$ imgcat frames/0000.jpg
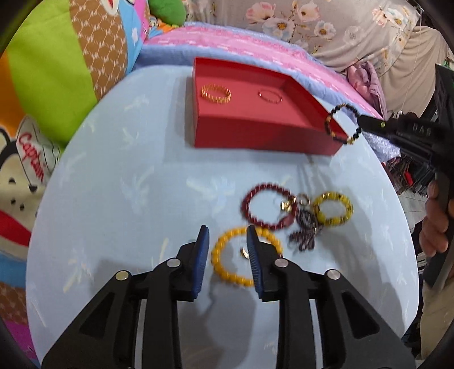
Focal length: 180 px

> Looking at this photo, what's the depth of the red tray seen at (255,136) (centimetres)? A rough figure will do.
21 centimeters
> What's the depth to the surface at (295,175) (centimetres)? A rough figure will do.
22 centimeters
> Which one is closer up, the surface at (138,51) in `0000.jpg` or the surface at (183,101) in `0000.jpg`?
the surface at (183,101) in `0000.jpg`
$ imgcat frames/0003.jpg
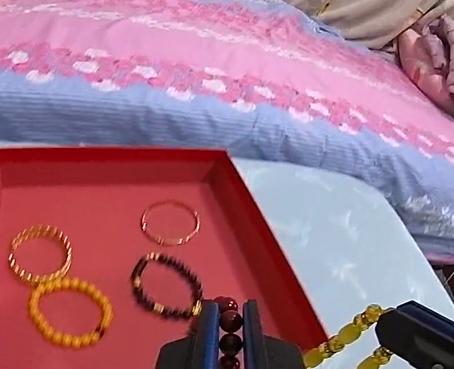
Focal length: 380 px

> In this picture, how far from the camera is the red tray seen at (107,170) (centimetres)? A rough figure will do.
37 centimeters
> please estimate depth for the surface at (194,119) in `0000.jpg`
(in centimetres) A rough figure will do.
21 centimeters
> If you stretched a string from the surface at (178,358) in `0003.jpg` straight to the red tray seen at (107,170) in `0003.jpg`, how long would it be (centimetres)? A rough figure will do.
31 centimeters
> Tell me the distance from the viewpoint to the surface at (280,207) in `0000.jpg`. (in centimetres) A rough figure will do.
19 centimeters
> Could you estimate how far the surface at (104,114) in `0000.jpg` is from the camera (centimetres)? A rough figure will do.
21 centimeters
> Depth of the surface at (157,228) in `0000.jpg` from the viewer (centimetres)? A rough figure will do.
15 centimeters
